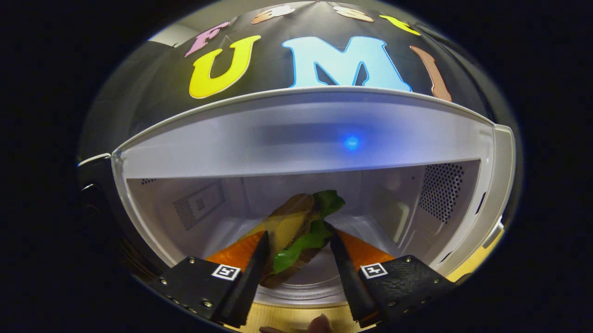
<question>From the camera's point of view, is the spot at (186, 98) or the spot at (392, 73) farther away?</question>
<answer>My answer is the spot at (186, 98).</answer>
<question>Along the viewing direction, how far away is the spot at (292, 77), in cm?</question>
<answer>About 33.5 cm from the camera.</answer>
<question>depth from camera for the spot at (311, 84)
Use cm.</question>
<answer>33.1 cm.</answer>
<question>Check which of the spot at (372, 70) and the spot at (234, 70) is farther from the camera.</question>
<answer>The spot at (234, 70), it's more distant.</answer>
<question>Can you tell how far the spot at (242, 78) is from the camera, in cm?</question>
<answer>I'd say 35.0 cm.</answer>
